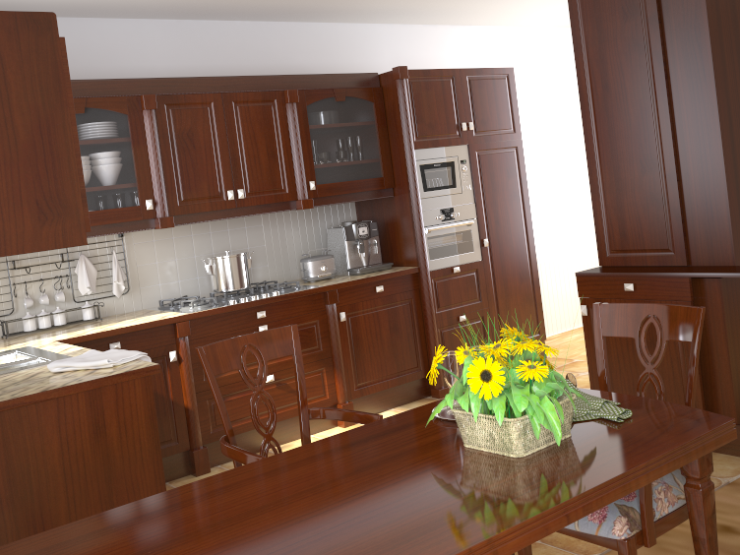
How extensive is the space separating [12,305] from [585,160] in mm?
4573

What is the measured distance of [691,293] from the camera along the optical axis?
3.68 m

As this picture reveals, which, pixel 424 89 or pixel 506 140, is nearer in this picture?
pixel 424 89

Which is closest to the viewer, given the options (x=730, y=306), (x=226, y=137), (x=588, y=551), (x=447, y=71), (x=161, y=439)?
(x=588, y=551)

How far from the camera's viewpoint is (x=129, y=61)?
16.0ft

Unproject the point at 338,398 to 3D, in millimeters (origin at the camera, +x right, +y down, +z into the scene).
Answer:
(-179, 679, 5017)

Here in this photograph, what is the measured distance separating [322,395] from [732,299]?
2.30m

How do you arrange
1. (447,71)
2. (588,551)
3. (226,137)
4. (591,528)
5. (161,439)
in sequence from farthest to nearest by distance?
(447,71) → (226,137) → (161,439) → (588,551) → (591,528)

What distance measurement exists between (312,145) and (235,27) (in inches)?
36.4

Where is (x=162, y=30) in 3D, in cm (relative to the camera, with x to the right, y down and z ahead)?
(-120, -142, 499)

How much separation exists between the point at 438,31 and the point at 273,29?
4.52ft

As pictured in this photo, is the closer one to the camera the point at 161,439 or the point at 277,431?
the point at 161,439

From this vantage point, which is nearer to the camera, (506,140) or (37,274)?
(37,274)

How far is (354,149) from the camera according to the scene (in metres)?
5.22

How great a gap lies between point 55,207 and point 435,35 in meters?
3.92

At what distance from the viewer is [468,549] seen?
1373mm

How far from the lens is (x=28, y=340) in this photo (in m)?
4.21

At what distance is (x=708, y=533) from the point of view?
182cm

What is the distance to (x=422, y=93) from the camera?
17.6 feet

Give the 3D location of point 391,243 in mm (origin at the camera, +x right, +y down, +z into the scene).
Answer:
(135, -217, 5529)

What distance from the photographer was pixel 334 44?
5673mm

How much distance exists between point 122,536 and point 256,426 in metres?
0.96

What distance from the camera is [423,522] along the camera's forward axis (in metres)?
1.50
